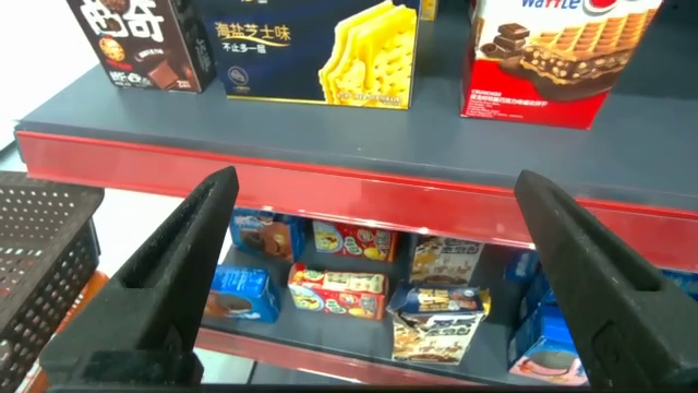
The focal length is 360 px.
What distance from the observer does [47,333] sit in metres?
0.261

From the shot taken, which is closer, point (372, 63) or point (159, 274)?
point (159, 274)

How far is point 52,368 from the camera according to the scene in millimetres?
61

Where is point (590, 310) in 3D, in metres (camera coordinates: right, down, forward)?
(0.058, 0.026, 0.085)

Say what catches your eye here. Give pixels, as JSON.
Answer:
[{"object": "cracker box", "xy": [316, 49]}, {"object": "black mesh basket", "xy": [45, 262]}]

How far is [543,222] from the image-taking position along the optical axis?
10.6 centimetres

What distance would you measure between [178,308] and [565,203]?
0.350 ft

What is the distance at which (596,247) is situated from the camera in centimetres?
8.9

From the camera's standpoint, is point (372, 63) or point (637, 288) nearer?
point (637, 288)

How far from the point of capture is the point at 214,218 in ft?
0.336

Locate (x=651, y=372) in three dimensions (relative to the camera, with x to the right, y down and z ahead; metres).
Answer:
(0.057, 0.032, 0.067)

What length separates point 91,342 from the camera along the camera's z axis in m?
0.064

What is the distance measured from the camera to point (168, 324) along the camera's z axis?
75 millimetres

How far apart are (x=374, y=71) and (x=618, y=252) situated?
178 mm

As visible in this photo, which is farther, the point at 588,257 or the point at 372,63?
the point at 372,63

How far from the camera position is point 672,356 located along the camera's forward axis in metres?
0.064

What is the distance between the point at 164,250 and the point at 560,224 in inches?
4.11
